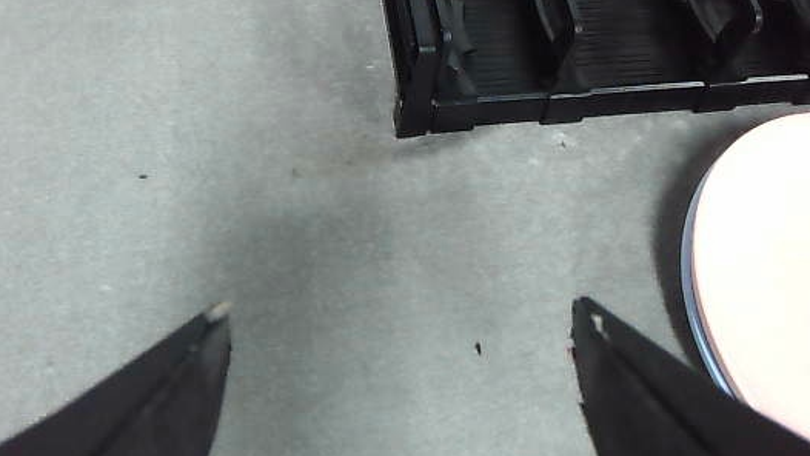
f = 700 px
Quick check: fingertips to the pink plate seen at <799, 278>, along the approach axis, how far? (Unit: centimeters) 20.6
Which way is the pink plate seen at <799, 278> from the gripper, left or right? right
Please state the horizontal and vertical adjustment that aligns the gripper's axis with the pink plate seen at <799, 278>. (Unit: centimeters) right by 19.9 and down by 11.2
